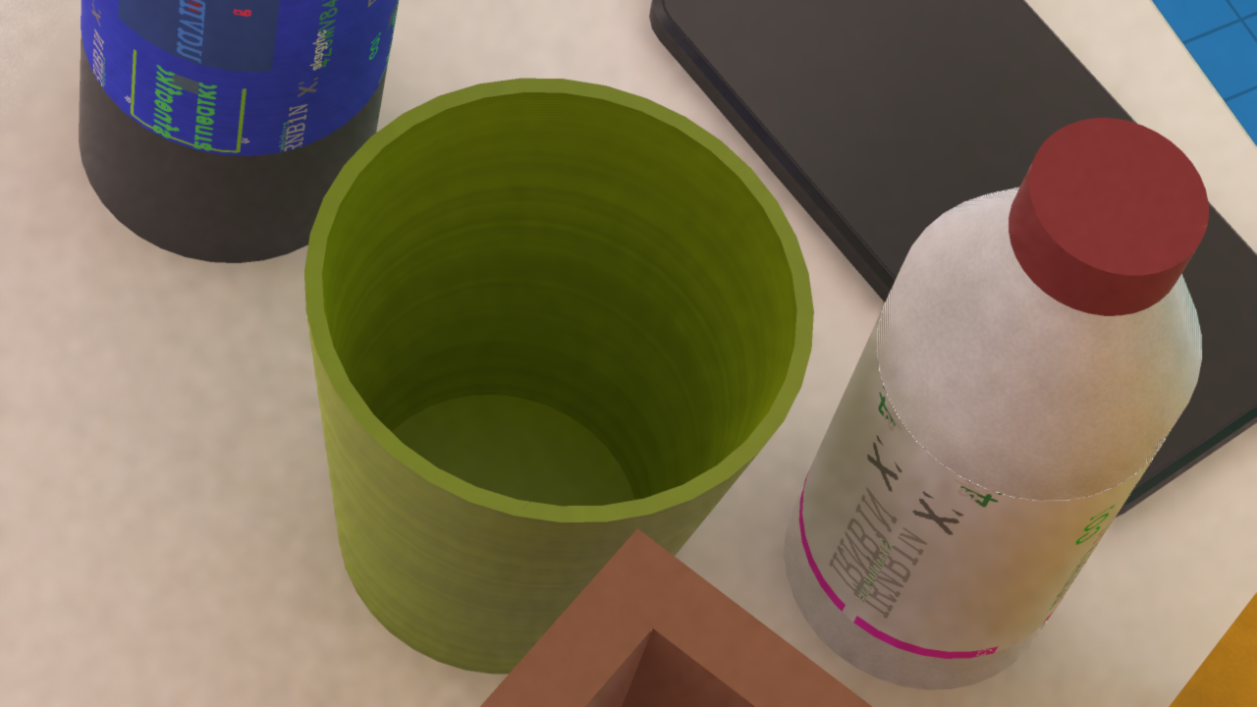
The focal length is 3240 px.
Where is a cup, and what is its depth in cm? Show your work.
Pixel: (540, 351)
Opposite edges: (331, 482), (758, 178)
Apparent span = √((758 - 331)² + (482 - 178)²) = 524 px
True span ≈ 9.3 cm
Depth = focal length · true span / apparent span = 3240 · 9.3 / 524 = 57.5 cm
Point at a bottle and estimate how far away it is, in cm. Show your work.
Pixel: (1003, 409)
Opposite edges: (871, 332), (1145, 469)
Apparent span = √((1145 - 871)² + (469 - 332)²) = 306 px
True span ≈ 5.3 cm
Depth = focal length · true span / apparent span = 3240 · 5.3 / 306 = 56.1 cm
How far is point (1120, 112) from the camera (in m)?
0.693
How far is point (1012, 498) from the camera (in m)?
0.557
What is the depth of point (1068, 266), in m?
0.519
